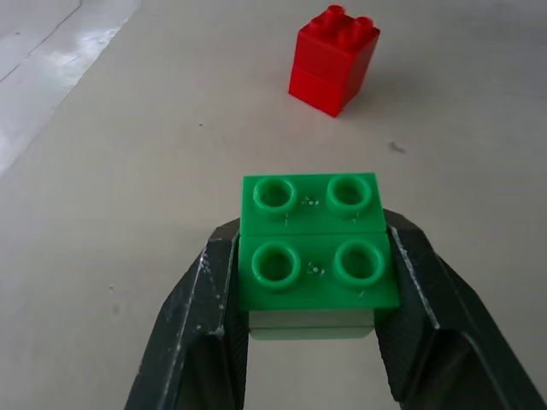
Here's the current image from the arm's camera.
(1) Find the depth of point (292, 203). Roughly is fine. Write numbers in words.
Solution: eight centimetres
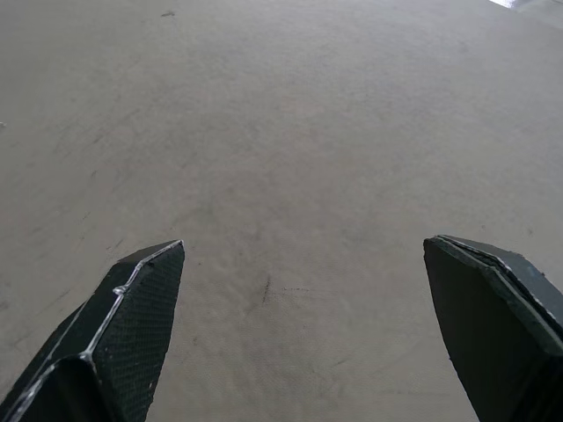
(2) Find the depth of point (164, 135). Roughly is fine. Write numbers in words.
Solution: eighteen centimetres
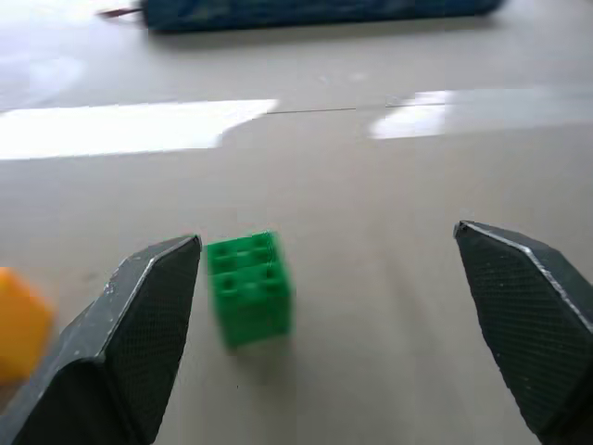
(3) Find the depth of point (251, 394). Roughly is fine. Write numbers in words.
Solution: fourteen centimetres
